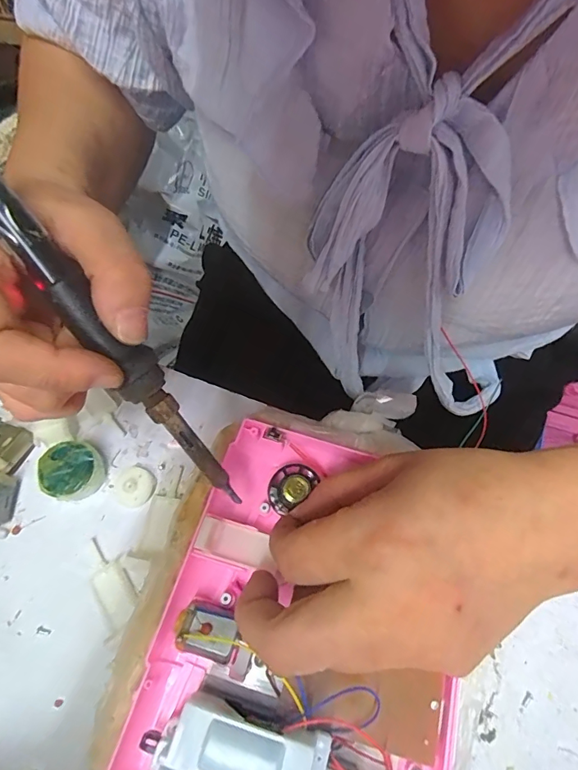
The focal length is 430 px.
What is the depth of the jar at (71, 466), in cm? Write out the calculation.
Opposite edges: (36, 470), (106, 470)
Actual size ≈ 4.1 cm
Size in the image = 106 - 36 = 70 px
Distance from the camera = focal length × actual size / size in the image = 430 × 4.1 / 70 = 25.2 cm
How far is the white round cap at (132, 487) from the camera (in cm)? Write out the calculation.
Opposite edges: (113, 485), (156, 485)
Actual size ≈ 2.6 cm
Size in the image = 156 - 113 = 43 px
Distance from the camera = focal length × actual size / size in the image = 430 × 2.6 / 43 = 26.0 cm
